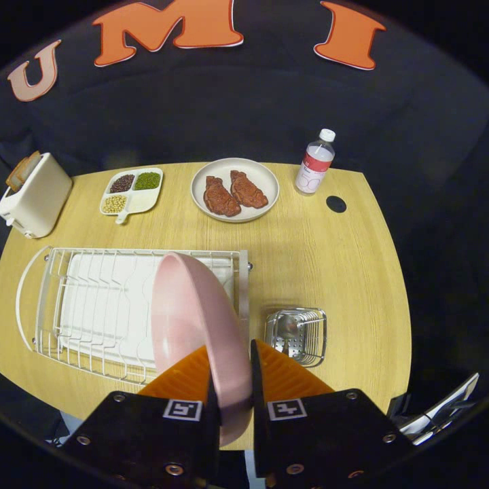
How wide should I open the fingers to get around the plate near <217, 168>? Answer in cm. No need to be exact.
roughly 20 centimeters
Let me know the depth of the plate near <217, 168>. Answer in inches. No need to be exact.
roughly 20 inches
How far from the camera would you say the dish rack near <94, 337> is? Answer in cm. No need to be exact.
roughly 33 centimeters
